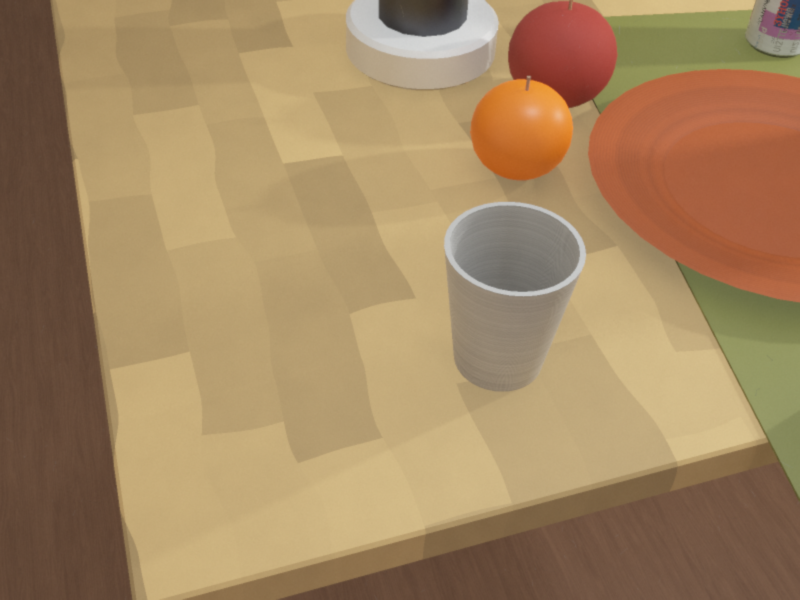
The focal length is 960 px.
[INFO] the cup seen at (x=508, y=260) width across: 0.066 metres.
[INFO] physical length of the cup seen at (x=508, y=260): 0.104 metres.
[INFO] sensor-to-cup seen at (x=508, y=260) distance: 0.551 metres.
